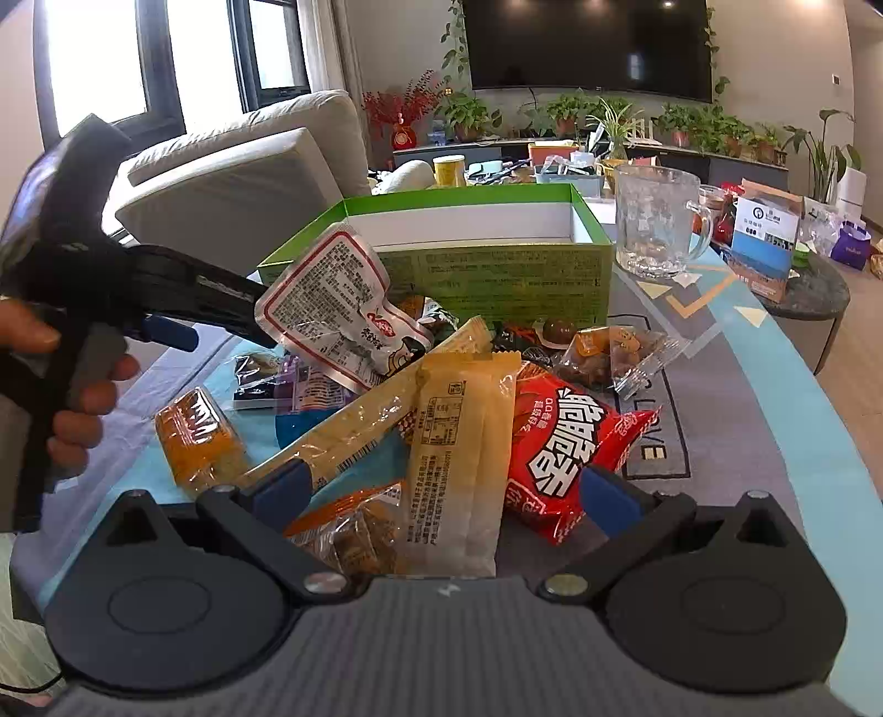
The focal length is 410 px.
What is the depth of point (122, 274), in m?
0.14
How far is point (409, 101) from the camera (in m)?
2.16
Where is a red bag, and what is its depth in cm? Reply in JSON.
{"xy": [563, 442], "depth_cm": 17.7}
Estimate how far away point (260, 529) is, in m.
0.07
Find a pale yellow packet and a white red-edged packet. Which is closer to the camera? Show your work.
Pale yellow packet: pixel (458, 442), depth: about 17.8 cm
White red-edged packet: pixel (331, 293), depth: about 20.3 cm
Comparison: 17.8 < 20.3
Closer to the camera: pale yellow packet
